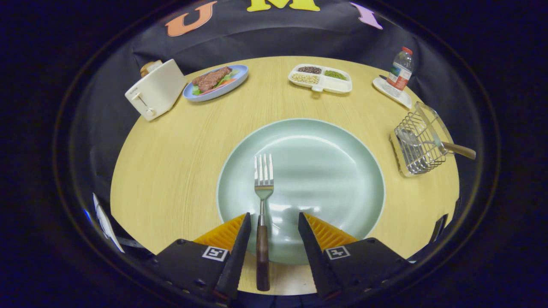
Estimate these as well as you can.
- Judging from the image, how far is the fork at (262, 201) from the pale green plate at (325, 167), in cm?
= 9.2
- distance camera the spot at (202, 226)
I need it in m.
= 0.141
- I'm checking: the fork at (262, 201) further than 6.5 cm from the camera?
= yes
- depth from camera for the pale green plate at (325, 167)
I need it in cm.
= 17.2
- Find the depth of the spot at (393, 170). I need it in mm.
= 163
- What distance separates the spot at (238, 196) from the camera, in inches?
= 6.2
